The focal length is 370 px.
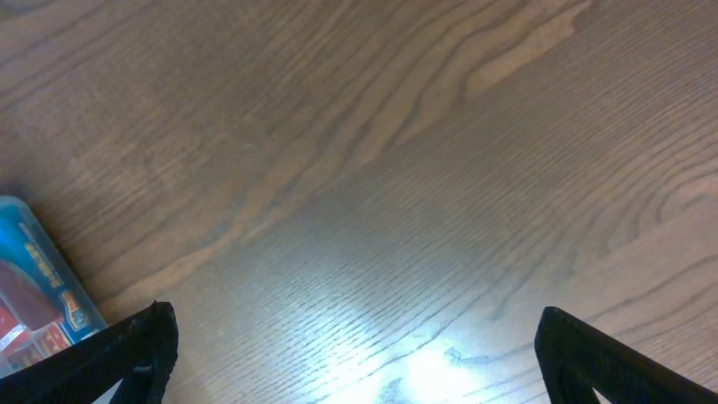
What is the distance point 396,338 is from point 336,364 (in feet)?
0.196

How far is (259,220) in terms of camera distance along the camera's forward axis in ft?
1.014

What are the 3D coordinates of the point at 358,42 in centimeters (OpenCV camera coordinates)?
(0.2, -12.6, 28.9)

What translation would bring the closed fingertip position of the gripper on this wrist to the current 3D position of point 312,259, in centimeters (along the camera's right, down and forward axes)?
(-3.7, 1.6, 21.9)

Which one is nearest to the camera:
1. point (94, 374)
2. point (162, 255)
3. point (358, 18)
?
point (94, 374)

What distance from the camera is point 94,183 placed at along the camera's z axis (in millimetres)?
304

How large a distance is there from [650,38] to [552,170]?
0.127m

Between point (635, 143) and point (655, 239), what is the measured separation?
3.42 inches

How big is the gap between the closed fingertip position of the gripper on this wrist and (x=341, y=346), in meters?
0.250

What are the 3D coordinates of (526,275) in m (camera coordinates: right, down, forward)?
(0.149, 0.065, 0.317)

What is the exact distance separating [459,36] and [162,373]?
0.294 m

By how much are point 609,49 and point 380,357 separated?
322mm

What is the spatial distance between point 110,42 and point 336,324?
0.298 meters

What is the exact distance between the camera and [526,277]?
317mm

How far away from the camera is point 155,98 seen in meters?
0.294

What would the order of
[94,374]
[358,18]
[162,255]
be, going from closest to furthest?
1. [94,374]
2. [358,18]
3. [162,255]

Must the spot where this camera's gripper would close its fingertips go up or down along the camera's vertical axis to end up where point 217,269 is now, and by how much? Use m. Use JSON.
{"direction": "down", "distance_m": 0.025}

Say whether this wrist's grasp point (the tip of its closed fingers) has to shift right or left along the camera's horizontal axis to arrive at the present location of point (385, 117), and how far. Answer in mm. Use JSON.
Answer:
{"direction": "right", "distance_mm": 24}

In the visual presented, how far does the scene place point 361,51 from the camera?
0.290 m

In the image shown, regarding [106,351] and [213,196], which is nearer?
[106,351]

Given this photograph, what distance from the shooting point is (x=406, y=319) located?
32.2 centimetres

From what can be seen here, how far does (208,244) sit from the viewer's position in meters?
0.312

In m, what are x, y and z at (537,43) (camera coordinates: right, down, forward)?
(0.146, -0.126, 0.289)

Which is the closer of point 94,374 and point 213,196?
point 94,374

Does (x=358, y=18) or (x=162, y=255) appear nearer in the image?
(x=358, y=18)

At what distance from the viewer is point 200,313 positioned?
321mm

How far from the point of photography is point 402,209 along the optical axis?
30.8 centimetres
